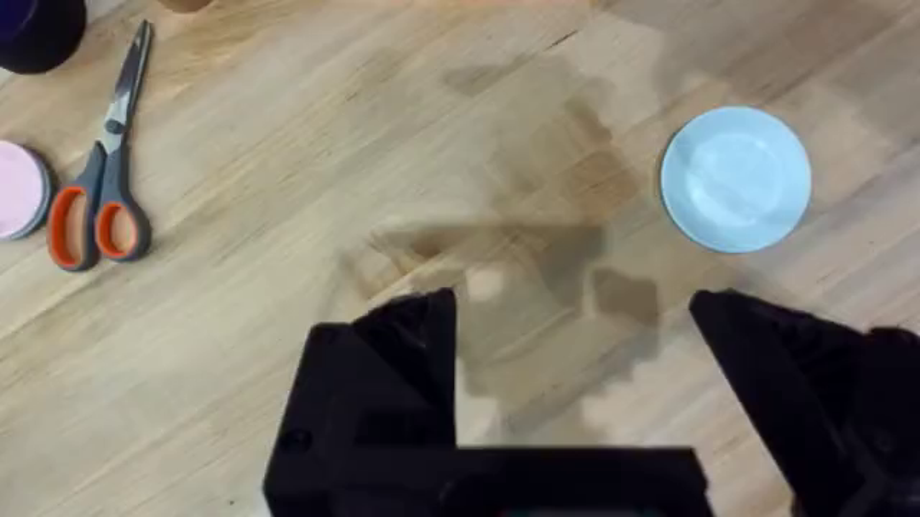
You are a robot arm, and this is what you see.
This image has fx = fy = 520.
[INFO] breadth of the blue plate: 117 millimetres.
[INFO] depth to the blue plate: 411 millimetres.
